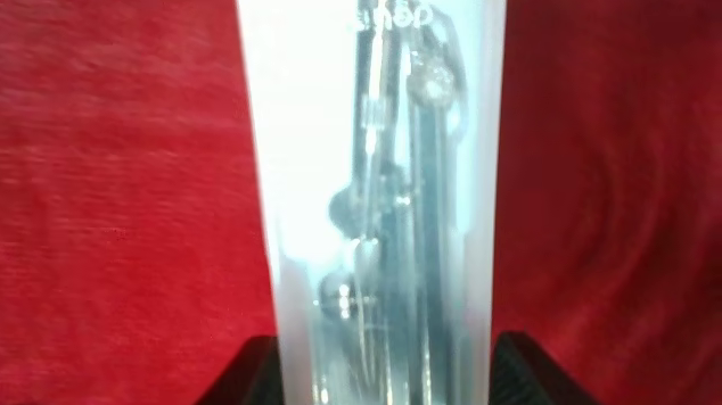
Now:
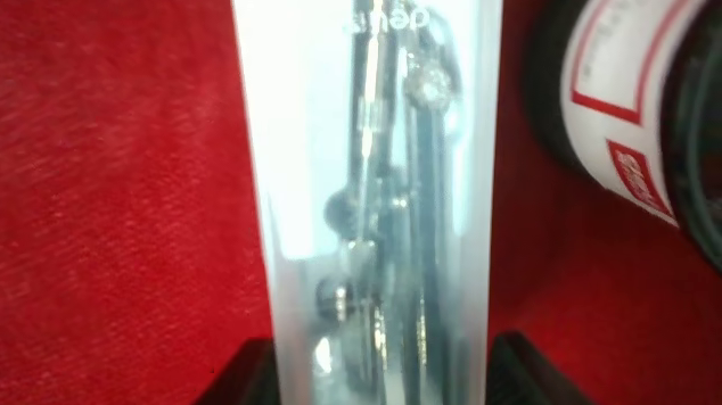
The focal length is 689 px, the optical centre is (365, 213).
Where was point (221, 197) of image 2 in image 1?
[567, 343]
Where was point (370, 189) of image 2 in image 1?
moved
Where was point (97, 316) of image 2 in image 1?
out of view
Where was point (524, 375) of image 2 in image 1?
on the gripper
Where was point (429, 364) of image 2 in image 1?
moved
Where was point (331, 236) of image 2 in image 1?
moved
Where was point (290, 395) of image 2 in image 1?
moved
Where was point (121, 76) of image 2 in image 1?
[544, 235]
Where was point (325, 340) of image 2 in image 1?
moved
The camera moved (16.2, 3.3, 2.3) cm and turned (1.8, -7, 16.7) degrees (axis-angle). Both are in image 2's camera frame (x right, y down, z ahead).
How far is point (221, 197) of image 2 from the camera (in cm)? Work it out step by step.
Match in image 1: (567, 343)
Lens distortion: small
With the camera's turn undone = (567, 343) rotated by (-1.8, 7, -16.7) degrees = (697, 292)
Parallax in x = 697 - 221 = 476 px
Pixels from centre = 697 - 365 = 332 px
Depth = (focal length * move right - pixels from centre * move ahead) / parallax = (689 * 16.2 - 332 * 2.3) / 476 = (11161.8 - 763.6) / 476 = 10398.2 / 476 = 21.8 cm
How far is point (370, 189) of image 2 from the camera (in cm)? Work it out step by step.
Match in image 1: it moved, so can't triangulate
Depth ~ 10.8 cm
